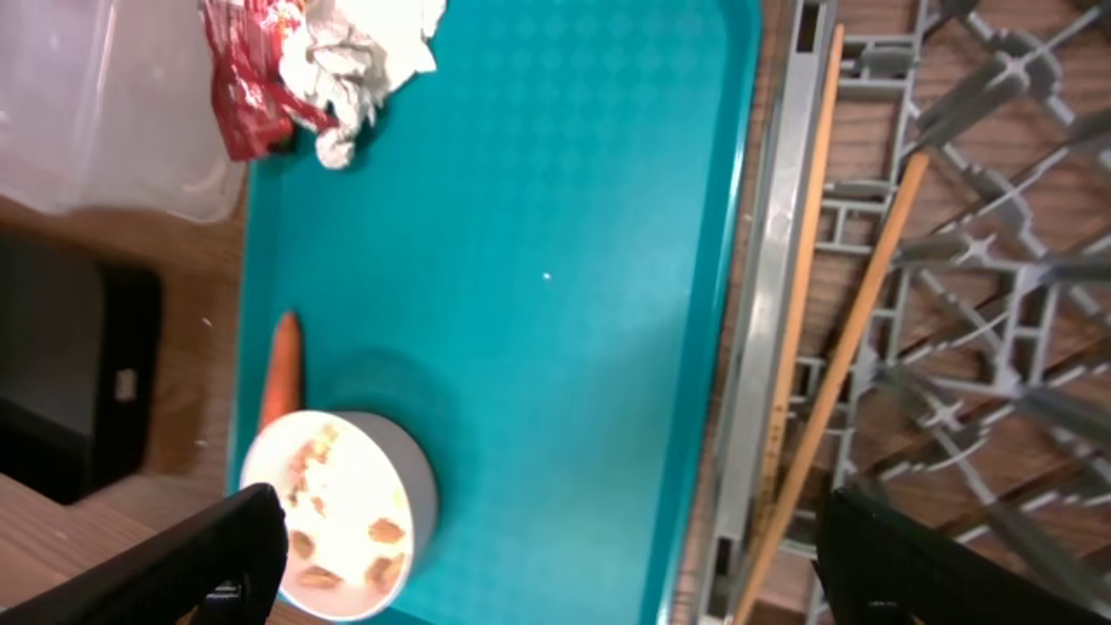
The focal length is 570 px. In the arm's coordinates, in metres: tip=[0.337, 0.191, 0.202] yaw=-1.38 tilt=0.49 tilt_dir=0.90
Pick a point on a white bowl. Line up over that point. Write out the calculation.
White bowl: at (349, 596)
Going straight down, the gripper lands at: (681, 355)
Gap right in the image ≈ -0.184 m
Gap up in the image ≈ -0.149 m
Image right, in the arm's axes = (cos(yaw), sin(yaw)) = (cos(-1.38), sin(-1.38)) = (0.190, -0.982)
Image up, in the arm's axes = (-sin(yaw), cos(yaw)) = (0.982, 0.190)
Move = gap right · image right + gap up · image up = -0.184 · (0.190, -0.982) + (-0.149) · (0.982, 0.190) = (-0.181, 0.152) m
Goal = tip + move = (0.337, 0.191) + (-0.181, 0.152) = (0.156, 0.343) m
Distance to move = √((-0.181)² + 0.152²) = 0.236 m
Already lined up (within 0.02 m)? 0.236 ≥ 0.02, so no
